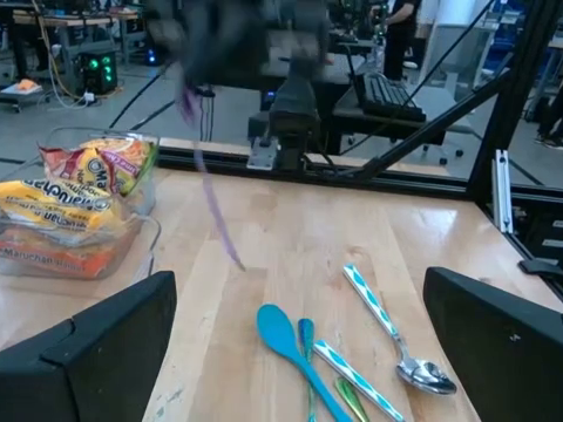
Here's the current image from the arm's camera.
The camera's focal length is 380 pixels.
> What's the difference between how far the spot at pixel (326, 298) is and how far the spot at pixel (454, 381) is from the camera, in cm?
8.7 cm farther.
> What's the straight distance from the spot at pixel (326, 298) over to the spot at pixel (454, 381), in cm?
The distance is about 15.1 cm.
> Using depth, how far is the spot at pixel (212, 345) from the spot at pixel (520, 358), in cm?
Just about 33.3 cm.
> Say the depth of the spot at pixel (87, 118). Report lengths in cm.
Estimated at 356.6 cm.
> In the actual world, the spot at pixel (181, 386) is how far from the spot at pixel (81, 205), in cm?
Roughly 22.0 cm.
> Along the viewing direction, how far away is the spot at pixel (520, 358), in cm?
7.4 cm or so.
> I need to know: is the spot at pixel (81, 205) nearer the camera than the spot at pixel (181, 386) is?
Nope
